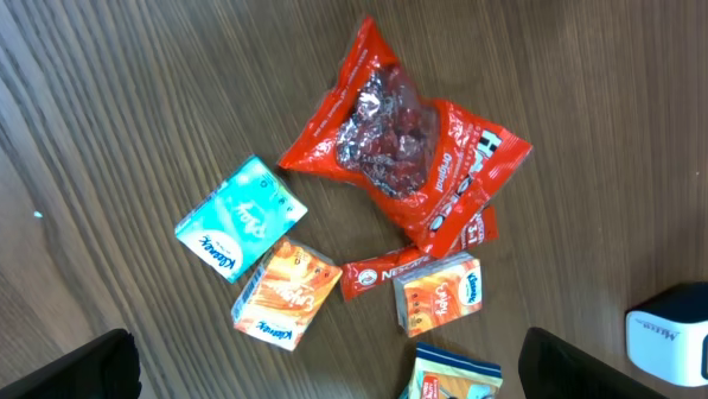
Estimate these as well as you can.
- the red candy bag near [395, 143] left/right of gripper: right
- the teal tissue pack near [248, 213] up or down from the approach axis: down
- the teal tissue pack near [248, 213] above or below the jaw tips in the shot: above
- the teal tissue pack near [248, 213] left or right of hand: left
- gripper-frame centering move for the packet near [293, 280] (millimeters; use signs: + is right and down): [-25, 92]
